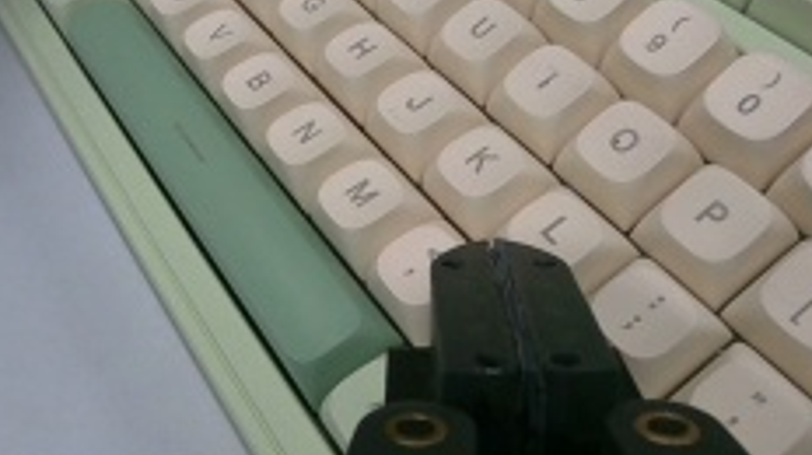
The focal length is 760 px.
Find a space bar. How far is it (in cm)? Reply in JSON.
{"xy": [320, 323], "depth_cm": 12.1}
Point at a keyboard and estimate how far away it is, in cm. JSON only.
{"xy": [393, 47], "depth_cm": 14.7}
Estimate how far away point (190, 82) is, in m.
0.160
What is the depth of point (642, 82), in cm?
12.8
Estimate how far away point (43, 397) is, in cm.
15.7
